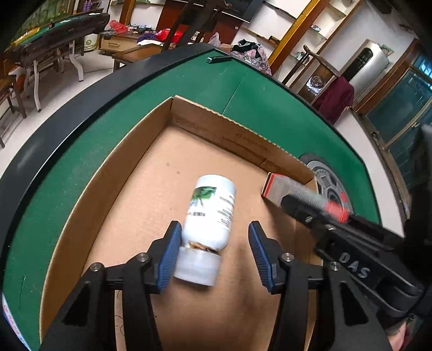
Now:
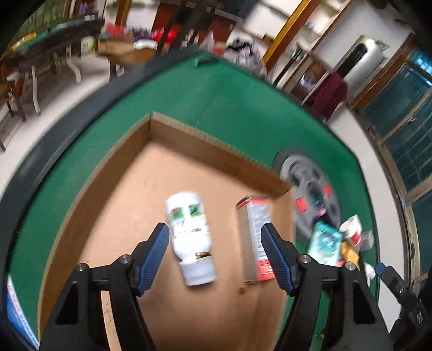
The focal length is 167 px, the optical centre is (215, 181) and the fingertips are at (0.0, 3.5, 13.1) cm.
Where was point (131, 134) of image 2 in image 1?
[151, 116]
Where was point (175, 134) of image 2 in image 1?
[199, 115]
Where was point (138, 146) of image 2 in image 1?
[157, 130]
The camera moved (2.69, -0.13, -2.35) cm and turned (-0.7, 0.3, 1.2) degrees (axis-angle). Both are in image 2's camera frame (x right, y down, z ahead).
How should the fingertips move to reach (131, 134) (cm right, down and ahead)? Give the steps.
In image 1: (151, 116)
Lens distortion: too large to triangulate
Depth by eye ≈ 14.7 cm
Right of the camera ≈ -8.5 cm
Down from the camera ≈ -4.7 cm
Offset = (right, down, depth) − fingertips = (-8.5, -4.7, 14.7) − (0.0, 3.5, 13.1) = (-8.5, -8.2, 1.6) cm
Between the fingers? no
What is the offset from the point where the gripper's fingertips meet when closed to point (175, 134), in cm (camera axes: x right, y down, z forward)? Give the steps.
In image 1: (199, 115)
Lens distortion: small
Without the rotation = (199, 115) rotated by (0.7, -0.3, -1.2) degrees = (197, 113)
Shift in x = 197 − 175 = 22 px
Pixels from centre = 197 − 215 = -18 px
Depth = (focal length × move right − pixels from centre × move ahead) / shift = (167 × 2.69 − (-18) × (-2.35)) / 22 = (449.23 − 42.3) / 22 = 406.93 / 22 = 18.5 cm
Right of the camera ≈ -4.6 cm
Down from the camera ≈ -5.6 cm
Offset = (right, down, depth) − fingertips = (-4.6, -5.6, 18.5) − (0.0, 3.5, 13.1) = (-4.6, -9.1, 5.4) cm
Between the fingers? no
